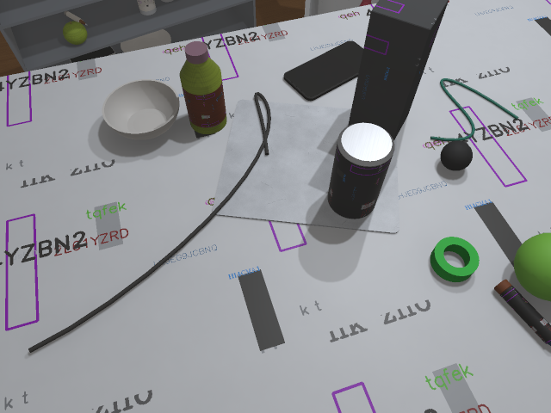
the bottle located at [202, 89]-the can located at [359, 169] closer to camera = the can
the box located at [394, 60]/the bowl located at [141, 108] farther from lens = the bowl
camera range to point [83, 111] = 70.8 cm
camera proximity point [266, 190] vs point [246, 329] = point [246, 329]
sensor-to-point [376, 151] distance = 50.4 cm
point [396, 116] vs point [522, 265] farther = point [396, 116]
point [312, 363] z distance from camera = 49.8 cm
3D dist the bowl located at [141, 108] to point [312, 363] = 46.4 cm
